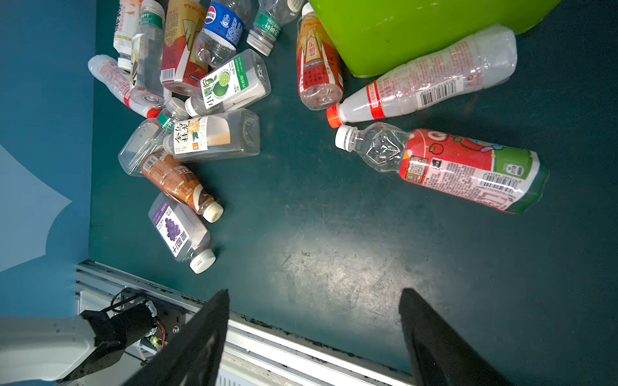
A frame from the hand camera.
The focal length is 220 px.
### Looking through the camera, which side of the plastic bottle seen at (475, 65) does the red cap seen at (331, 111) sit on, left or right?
left

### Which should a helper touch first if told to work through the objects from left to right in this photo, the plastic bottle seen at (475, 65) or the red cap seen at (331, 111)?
the red cap

